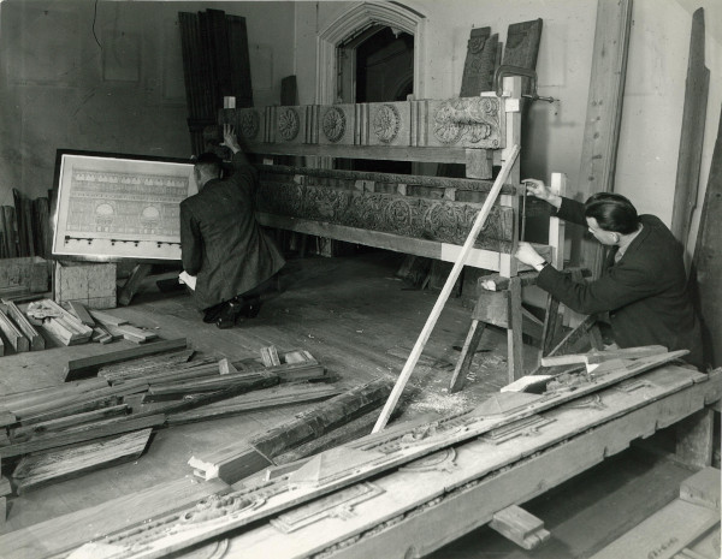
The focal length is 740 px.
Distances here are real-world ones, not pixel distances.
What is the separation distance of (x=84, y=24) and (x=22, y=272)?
3.21m

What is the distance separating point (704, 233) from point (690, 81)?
113cm

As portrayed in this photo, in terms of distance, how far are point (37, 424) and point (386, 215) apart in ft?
9.35

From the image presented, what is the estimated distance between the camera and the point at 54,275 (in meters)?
6.59

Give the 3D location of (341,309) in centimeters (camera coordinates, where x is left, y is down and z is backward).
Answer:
(18, 28, -683)

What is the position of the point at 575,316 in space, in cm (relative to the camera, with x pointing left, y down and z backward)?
(-155, 27, -532)

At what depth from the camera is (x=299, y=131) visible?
21.1ft

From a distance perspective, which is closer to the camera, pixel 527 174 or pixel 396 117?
pixel 396 117

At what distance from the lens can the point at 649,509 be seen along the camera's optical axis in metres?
3.57

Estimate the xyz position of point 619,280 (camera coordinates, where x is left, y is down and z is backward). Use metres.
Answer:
(-1.45, 0.01, -4.15)

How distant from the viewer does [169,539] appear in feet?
7.00

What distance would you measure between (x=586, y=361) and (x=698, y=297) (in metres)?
1.56

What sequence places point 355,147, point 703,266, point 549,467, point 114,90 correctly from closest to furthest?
1. point 549,467
2. point 703,266
3. point 355,147
4. point 114,90

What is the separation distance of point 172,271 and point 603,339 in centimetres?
519

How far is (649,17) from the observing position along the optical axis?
18.5 ft

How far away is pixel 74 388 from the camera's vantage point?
4.44 meters

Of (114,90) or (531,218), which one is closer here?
(531,218)

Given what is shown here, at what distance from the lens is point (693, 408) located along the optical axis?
3691 millimetres

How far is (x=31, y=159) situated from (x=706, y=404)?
24.7 ft

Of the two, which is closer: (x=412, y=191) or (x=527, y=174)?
(x=412, y=191)

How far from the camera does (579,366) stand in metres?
4.39

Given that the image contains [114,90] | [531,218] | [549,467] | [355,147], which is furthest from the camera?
[114,90]

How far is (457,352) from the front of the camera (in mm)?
5520
